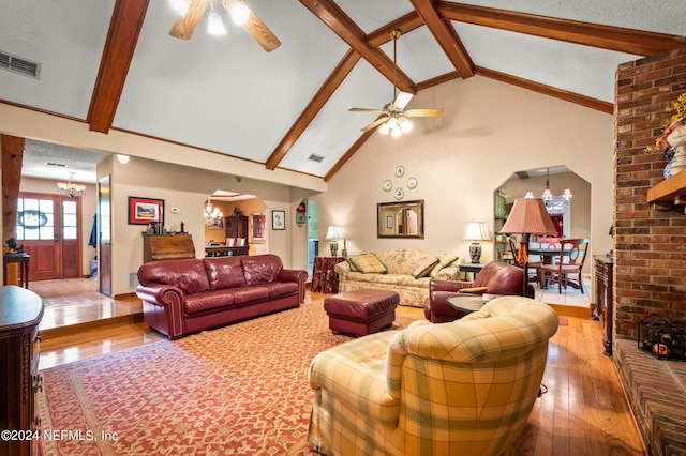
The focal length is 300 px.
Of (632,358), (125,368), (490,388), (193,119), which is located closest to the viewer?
(490,388)

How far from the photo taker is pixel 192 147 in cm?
497

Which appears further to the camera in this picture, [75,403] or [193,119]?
[193,119]

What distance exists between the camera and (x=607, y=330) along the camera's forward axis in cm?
301

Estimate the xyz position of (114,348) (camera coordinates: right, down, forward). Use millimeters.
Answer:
(-2459, 1296, 3268)

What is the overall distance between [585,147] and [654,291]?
2.75m

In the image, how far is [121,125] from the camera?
413cm

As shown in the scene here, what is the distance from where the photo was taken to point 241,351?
10.3ft

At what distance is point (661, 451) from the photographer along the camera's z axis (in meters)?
1.42

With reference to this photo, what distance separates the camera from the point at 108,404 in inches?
86.7

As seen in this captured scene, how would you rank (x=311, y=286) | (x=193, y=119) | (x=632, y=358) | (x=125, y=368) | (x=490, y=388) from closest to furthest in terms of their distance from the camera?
(x=490, y=388), (x=632, y=358), (x=125, y=368), (x=193, y=119), (x=311, y=286)

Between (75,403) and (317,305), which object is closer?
(75,403)

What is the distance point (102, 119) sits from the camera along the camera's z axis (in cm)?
386

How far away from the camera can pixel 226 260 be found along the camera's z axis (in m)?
4.63

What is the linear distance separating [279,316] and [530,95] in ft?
16.9

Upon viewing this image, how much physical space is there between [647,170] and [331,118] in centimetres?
456

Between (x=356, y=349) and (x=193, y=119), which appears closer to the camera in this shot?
(x=356, y=349)

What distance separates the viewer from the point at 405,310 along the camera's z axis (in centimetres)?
485

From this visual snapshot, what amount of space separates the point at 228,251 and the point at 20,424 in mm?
7164

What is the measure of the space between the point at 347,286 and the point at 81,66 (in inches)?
190

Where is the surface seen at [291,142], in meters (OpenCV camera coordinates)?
(-0.99, -1.62, 5.77)

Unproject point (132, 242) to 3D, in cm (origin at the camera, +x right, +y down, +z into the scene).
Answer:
(-355, 24, 513)

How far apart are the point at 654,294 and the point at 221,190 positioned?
6.58 metres
